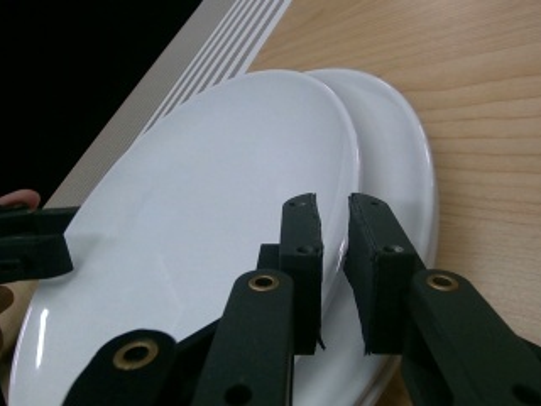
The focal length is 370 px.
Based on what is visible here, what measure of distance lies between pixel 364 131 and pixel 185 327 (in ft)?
0.386

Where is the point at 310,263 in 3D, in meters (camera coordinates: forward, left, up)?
(0.074, -0.008, -0.012)

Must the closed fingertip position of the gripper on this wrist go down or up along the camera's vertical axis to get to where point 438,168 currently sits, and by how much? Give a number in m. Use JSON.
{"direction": "up", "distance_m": 0.020}

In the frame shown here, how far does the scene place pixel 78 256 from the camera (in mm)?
227

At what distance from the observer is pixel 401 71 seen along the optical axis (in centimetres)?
18.5

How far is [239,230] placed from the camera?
18.6 cm

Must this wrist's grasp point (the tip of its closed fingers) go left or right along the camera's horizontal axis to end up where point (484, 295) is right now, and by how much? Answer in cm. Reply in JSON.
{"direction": "right", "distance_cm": 4.5}

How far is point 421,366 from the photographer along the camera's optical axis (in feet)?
0.213

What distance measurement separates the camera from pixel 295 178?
0.166m

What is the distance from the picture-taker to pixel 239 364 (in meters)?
0.051

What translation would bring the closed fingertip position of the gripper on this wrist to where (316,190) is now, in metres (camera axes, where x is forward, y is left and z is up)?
(0.035, 0.000, 0.012)

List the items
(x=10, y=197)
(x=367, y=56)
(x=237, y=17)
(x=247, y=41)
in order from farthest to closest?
(x=237, y=17)
(x=247, y=41)
(x=10, y=197)
(x=367, y=56)

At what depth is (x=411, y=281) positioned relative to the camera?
6.8cm

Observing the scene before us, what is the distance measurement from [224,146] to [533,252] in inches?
6.21

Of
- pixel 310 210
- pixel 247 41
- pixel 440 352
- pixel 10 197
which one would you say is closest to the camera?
pixel 440 352

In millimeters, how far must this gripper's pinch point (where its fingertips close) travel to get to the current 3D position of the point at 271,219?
64

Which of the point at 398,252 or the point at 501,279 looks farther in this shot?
the point at 501,279

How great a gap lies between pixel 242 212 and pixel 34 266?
0.389 ft

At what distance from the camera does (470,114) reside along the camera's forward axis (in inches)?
5.58

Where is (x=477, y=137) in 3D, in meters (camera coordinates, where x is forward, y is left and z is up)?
(0.134, -0.079, 0.025)

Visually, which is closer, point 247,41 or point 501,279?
point 501,279

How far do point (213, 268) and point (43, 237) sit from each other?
3.83 inches

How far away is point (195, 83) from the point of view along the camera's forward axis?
39.4cm

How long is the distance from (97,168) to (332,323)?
0.425m

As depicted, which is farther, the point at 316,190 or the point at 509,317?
the point at 316,190

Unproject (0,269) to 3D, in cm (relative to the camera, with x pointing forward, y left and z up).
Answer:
(20.9, 14.4, -3.6)

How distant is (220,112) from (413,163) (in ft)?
0.459
